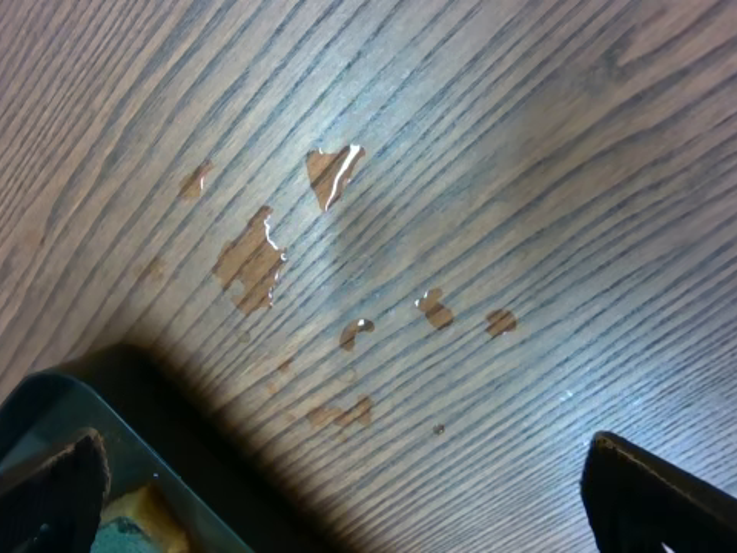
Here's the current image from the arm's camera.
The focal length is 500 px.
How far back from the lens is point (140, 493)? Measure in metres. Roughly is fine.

approx. 0.23m

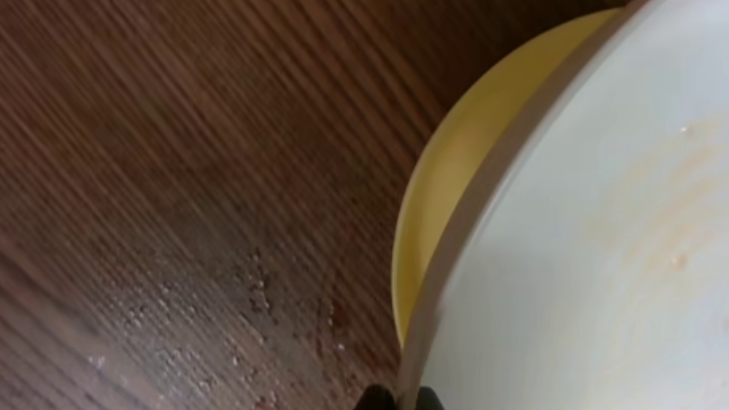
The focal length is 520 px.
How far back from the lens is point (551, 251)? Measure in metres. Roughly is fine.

approx. 0.09m

